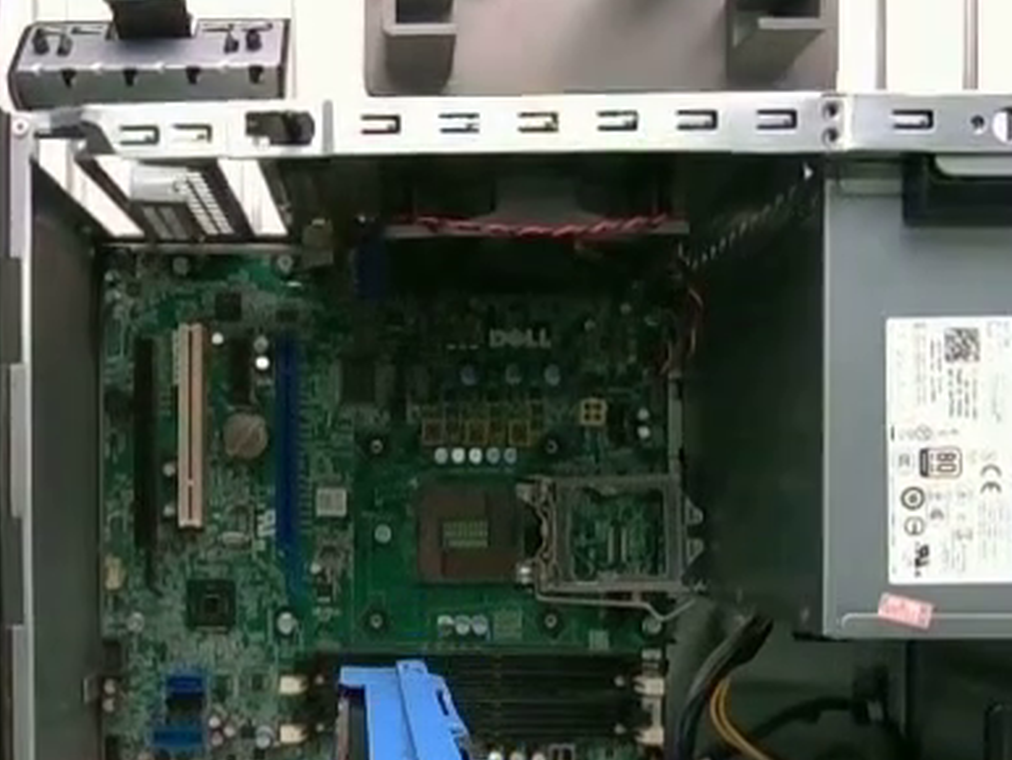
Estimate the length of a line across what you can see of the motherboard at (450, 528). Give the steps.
Real size ≈ 24.6 cm
Endpoints: (103, 528), (685, 528)
Apparent size = 685 − 103 = 582 px
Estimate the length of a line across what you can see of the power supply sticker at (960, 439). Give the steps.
Real size ≈ 7.7 cm
Endpoints: (960, 318), (960, 583)
Apparent size = 583 − 318 = 265 px
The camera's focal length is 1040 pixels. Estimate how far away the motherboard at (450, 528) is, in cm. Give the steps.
Depth = focal length × real size / apparent size = 1040 × 24.6 / 582 = 44.0 cm
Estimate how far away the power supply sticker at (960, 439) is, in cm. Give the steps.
Depth = focal length × real size / apparent size = 1040 × 7.7 / 265 = 30.2 cm
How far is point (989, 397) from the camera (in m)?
0.300
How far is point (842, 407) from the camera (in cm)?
30.2
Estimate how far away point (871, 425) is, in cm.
30.2
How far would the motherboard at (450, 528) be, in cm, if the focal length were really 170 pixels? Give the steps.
Depth = focal length × real size / apparent size = 170 × 24.6 / 582 = 7.2 cm
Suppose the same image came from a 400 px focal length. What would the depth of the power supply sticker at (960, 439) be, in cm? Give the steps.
Depth = focal length × real size / apparent size = 400 × 7.7 / 265 = 11.6 cm
